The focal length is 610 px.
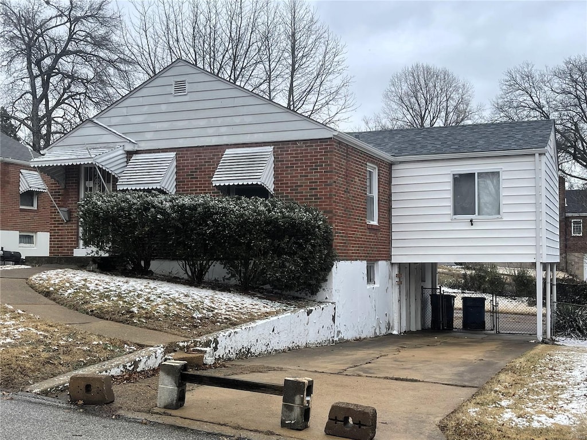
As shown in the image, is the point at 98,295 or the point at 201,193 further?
the point at 201,193

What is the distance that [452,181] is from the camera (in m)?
15.3

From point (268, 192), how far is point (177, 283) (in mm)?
3135

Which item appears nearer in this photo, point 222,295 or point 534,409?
point 534,409

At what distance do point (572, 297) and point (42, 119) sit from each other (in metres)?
28.5

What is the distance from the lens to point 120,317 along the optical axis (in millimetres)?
9445

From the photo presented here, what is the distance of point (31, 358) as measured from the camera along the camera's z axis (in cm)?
726

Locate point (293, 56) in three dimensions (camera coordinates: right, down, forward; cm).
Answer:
(-2, -889, 3319)

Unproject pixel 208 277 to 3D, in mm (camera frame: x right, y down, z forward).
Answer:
(-1924, 1302, 13805)

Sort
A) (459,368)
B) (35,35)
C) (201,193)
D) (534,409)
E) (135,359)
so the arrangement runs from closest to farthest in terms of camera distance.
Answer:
1. (534,409)
2. (135,359)
3. (459,368)
4. (201,193)
5. (35,35)

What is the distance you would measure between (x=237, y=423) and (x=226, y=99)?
9.90 meters

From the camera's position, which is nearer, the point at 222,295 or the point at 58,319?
the point at 58,319

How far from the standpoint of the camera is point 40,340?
781 centimetres

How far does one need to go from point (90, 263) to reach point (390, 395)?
827cm

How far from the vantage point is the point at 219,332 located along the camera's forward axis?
9.29 m

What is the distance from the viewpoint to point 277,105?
13875mm

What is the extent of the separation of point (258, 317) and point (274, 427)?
16.1 feet

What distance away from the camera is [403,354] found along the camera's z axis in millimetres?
11070

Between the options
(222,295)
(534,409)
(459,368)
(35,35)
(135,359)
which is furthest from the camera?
(35,35)

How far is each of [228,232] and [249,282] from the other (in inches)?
50.0

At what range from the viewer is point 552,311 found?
658 inches

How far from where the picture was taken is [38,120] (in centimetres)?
3388

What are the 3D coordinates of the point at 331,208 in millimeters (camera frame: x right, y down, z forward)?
(818, -252, 13109)
